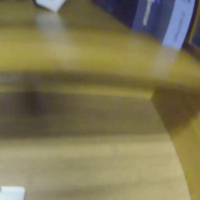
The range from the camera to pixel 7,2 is 31.9 cm.
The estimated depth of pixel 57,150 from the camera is 23.7 cm.
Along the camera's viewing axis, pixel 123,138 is 28.9 cm out.
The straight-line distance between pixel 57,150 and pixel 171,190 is 16.3 cm.
